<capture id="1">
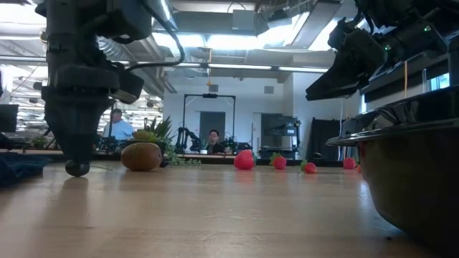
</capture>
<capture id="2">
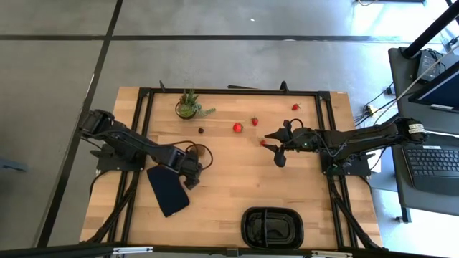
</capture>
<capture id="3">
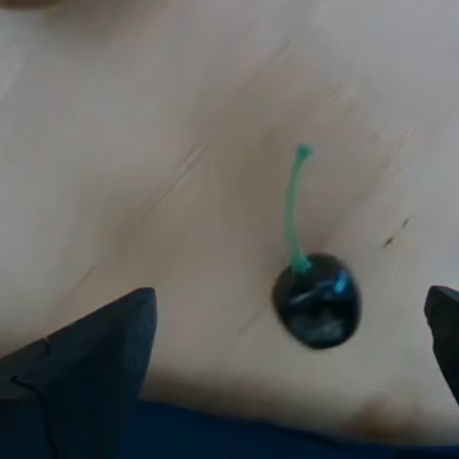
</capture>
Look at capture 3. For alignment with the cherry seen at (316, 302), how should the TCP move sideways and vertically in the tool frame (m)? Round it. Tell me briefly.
Shift 0.01 meters to the right and 0.00 meters up.

